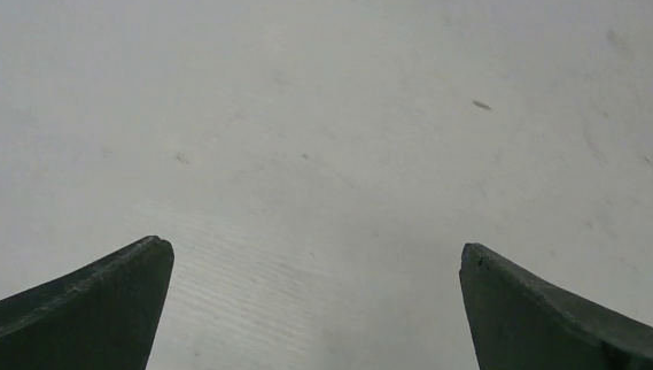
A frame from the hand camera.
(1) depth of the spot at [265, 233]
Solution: Approx. 27.7 centimeters.
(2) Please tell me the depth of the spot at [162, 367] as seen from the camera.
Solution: Approx. 24.5 centimeters.
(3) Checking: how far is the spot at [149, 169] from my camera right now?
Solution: Approx. 28.1 centimeters.
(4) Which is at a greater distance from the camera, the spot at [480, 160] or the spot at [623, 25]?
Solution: The spot at [623, 25].
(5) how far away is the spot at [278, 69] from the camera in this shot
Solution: Approx. 31.7 centimeters.
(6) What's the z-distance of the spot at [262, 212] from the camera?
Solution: Approx. 28.1 centimeters.
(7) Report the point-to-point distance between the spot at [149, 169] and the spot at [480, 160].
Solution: Approx. 20.0 centimeters.
